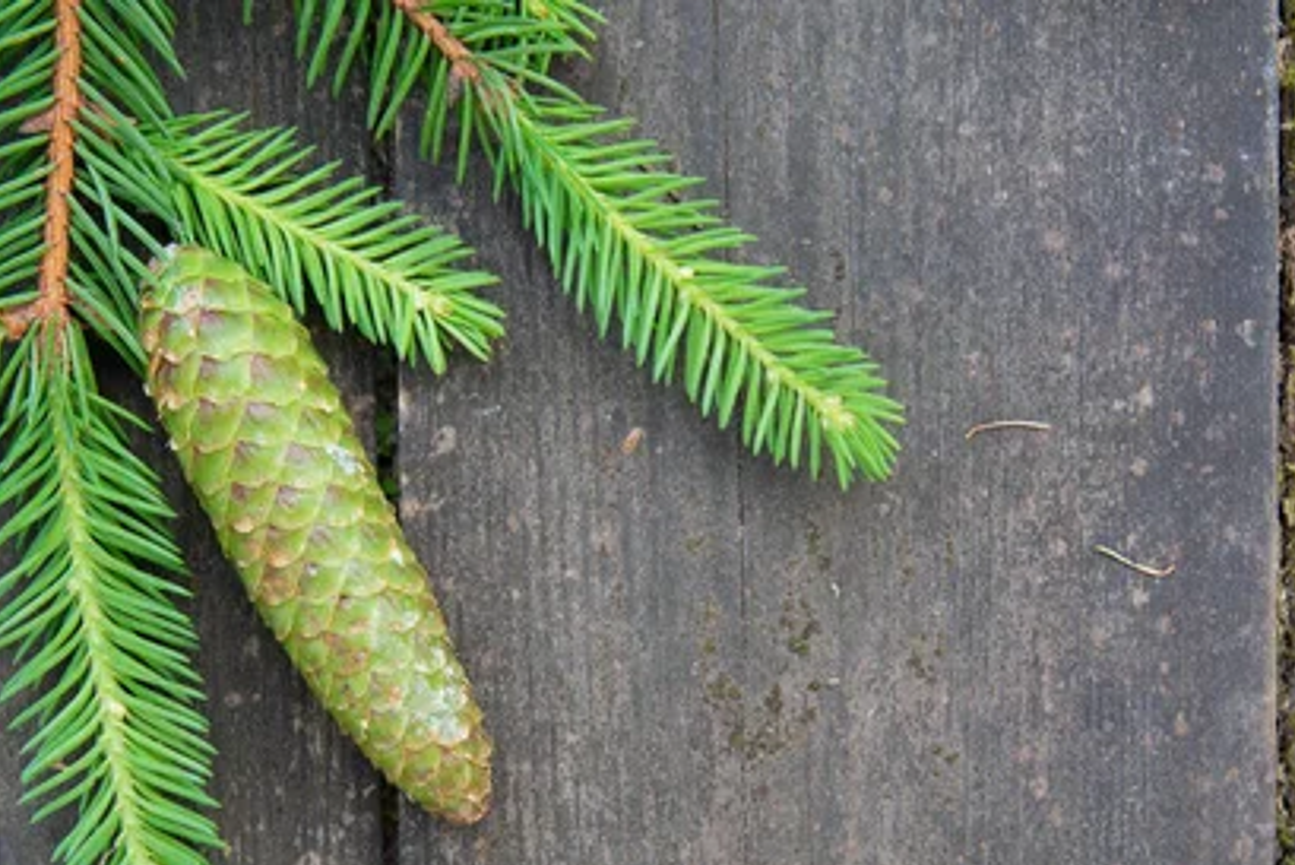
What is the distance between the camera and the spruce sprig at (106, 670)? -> 48 cm.
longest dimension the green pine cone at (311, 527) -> 10 cm.
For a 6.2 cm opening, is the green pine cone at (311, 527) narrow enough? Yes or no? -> Yes.
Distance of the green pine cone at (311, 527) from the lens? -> 47 cm.
